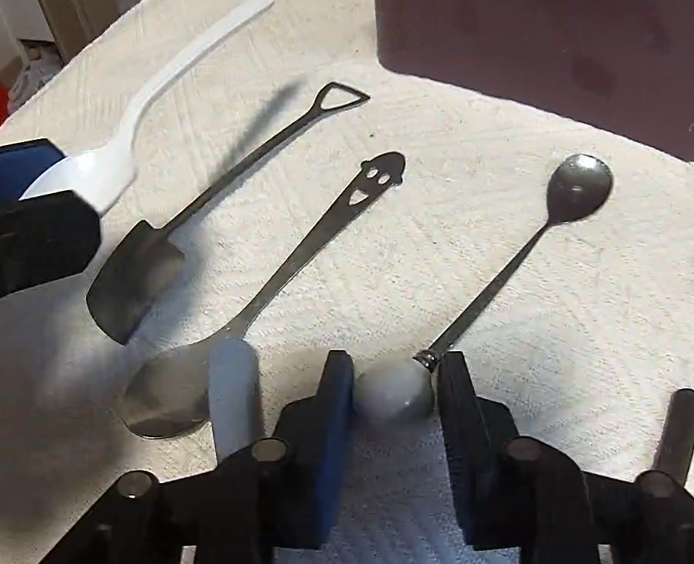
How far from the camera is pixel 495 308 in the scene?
137 millimetres

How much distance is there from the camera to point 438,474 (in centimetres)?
11.3

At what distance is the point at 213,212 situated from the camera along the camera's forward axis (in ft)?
0.547

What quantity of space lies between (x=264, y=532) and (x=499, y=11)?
189 mm

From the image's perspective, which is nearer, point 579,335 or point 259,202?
point 579,335

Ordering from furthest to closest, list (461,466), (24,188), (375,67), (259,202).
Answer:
(375,67) → (259,202) → (24,188) → (461,466)

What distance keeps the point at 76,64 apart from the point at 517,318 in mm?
319

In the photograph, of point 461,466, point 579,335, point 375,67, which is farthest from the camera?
point 375,67

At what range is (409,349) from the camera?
133 millimetres

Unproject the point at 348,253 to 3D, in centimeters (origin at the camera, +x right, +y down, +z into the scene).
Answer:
(0.1, -0.9, 15.2)

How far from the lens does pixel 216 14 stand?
0.255m

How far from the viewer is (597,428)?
113 mm

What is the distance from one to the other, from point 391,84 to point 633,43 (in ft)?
0.370

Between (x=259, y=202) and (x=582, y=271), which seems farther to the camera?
(x=259, y=202)

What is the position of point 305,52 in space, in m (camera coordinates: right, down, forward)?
(-0.025, -0.123, 0.219)

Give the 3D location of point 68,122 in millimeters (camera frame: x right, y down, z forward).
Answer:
(-165, -88, 213)

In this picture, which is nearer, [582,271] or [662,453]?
[662,453]

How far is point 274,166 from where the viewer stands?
17.6cm

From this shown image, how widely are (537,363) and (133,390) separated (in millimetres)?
128

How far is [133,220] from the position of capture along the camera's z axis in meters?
0.169

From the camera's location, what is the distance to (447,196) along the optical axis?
0.526 feet

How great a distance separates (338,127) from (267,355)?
10.3 centimetres
